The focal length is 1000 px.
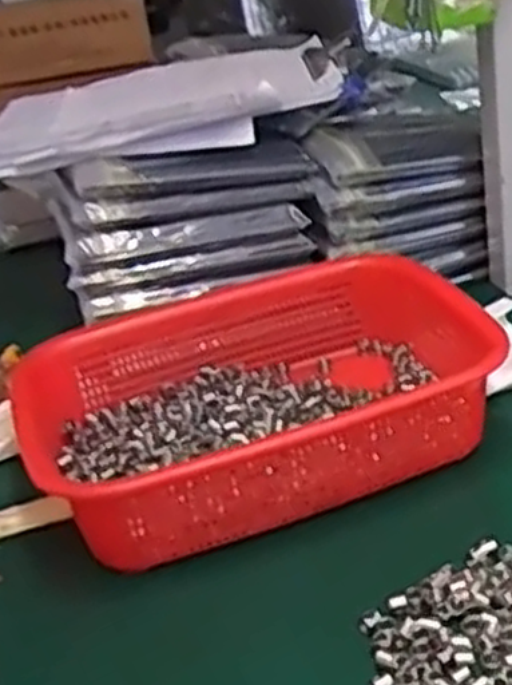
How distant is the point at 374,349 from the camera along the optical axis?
750 millimetres

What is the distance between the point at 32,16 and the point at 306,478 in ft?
3.83

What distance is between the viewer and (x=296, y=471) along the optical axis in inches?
22.31

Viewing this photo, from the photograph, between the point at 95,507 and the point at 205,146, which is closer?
the point at 95,507

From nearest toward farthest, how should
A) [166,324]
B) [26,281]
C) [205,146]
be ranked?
1. [166,324]
2. [205,146]
3. [26,281]

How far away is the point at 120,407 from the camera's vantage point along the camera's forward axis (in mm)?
709

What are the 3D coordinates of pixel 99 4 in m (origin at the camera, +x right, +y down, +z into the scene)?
(-0.234, -0.509, 1.514)

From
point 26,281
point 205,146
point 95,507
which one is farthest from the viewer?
point 26,281

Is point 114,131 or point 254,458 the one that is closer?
point 254,458

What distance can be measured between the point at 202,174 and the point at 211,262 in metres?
0.07

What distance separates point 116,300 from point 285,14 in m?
1.62

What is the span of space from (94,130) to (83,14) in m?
0.77

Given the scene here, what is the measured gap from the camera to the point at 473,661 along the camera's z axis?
465 mm

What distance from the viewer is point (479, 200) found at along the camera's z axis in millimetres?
838

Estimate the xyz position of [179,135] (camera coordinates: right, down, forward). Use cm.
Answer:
(-6.0, -16.3, 79.1)

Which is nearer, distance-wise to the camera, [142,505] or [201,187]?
[142,505]

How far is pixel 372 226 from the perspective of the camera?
81.3 centimetres

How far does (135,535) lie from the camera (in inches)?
21.95

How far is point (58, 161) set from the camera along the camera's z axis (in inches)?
31.43

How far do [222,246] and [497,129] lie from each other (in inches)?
9.43

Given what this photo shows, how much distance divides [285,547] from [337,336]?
213 mm

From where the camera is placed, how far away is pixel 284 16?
223.6 cm

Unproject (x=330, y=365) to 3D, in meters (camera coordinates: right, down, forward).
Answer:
(0.056, 0.017, 0.747)
